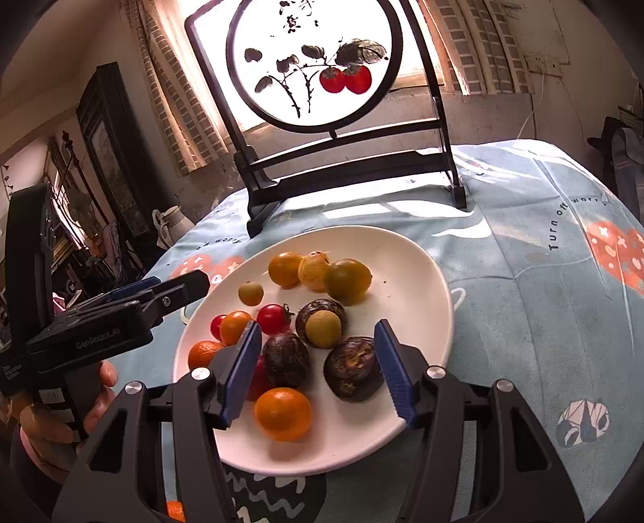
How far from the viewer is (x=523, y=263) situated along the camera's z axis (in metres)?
0.174

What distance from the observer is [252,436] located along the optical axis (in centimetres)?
14.6

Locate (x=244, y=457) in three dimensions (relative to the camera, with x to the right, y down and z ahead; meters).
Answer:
(-0.049, 0.126, 0.118)

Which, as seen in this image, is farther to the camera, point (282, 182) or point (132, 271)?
point (132, 271)

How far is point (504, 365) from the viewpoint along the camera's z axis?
0.125 metres

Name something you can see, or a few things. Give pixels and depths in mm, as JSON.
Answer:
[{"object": "small orange", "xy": [284, 414], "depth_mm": 127}, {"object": "pale fruit", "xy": [323, 329], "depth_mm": 185}]

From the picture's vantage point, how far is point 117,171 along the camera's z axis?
3.681 feet

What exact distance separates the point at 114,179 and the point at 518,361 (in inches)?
77.39

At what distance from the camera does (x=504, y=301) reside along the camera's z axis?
16.1 cm

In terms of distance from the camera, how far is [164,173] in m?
1.290

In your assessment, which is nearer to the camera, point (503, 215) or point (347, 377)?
point (347, 377)

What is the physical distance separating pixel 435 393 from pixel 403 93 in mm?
997

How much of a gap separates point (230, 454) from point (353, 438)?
8.1 centimetres

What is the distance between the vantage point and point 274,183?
1.628ft

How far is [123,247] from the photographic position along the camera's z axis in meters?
1.463

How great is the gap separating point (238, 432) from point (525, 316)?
0.789 feet

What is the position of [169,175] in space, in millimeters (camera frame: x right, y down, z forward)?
(-951, -552, 1290)

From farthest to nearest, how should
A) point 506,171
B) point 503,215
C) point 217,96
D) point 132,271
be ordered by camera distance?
point 132,271 → point 217,96 → point 506,171 → point 503,215
